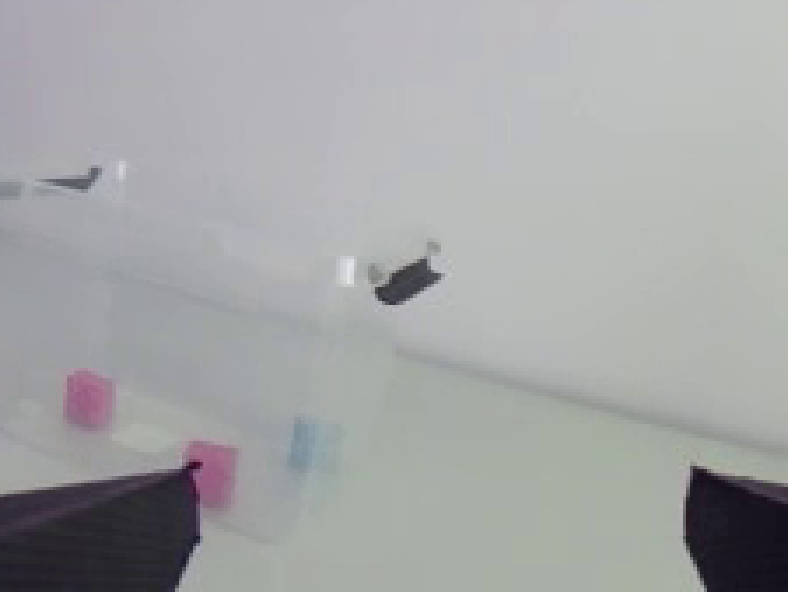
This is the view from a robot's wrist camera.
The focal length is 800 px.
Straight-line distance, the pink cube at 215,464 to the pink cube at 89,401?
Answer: Roughly 9.4 cm.
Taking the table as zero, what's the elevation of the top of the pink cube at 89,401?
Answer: Roughly 6.4 cm.
